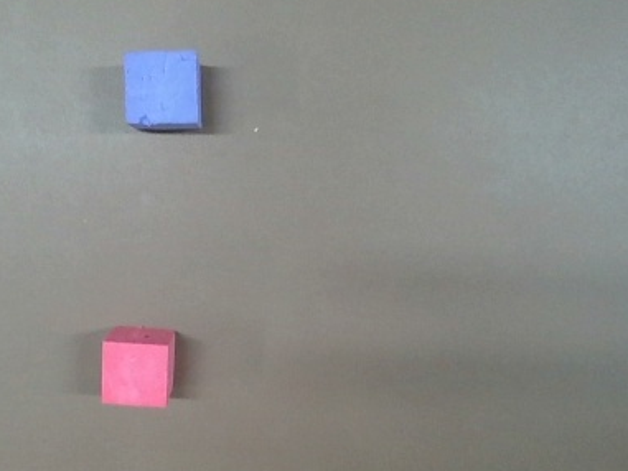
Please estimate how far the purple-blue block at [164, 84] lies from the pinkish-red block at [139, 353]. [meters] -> 0.232 meters.
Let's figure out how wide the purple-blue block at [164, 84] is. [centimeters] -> 6.2 centimeters.
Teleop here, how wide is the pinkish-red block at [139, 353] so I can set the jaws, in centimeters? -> 6.3 centimeters.
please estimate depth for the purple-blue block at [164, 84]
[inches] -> 20.9 inches.
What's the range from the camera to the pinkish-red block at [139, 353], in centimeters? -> 57.2 centimeters.
